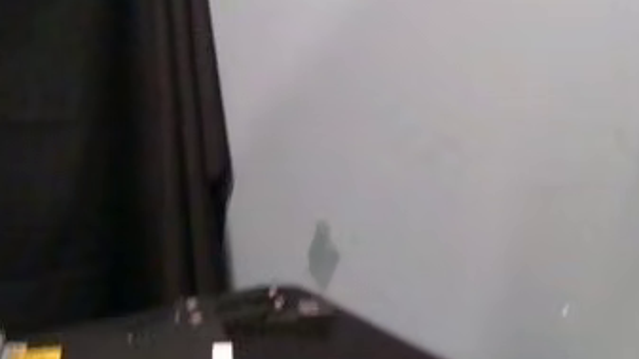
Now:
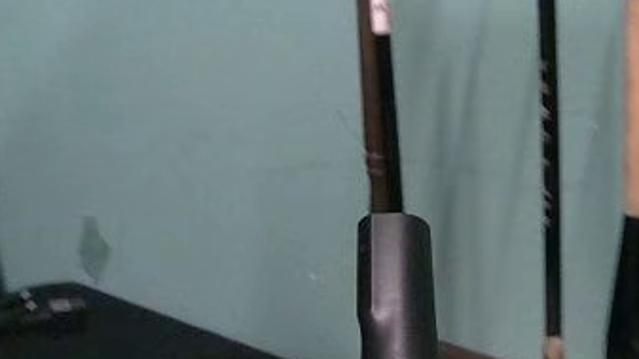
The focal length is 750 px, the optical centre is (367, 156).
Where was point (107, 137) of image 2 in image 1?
[348, 142]
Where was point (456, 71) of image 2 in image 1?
out of view
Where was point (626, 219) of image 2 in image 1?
out of view
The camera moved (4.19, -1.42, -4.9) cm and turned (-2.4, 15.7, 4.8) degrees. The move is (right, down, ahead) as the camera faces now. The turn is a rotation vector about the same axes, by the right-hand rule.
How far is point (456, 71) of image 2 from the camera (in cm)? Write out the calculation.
In image 1: out of view, so can't triangulate
Depth ≈ 45.8 cm
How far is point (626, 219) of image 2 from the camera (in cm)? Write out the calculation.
In image 1: out of view, so can't triangulate
Depth ≈ 27.5 cm
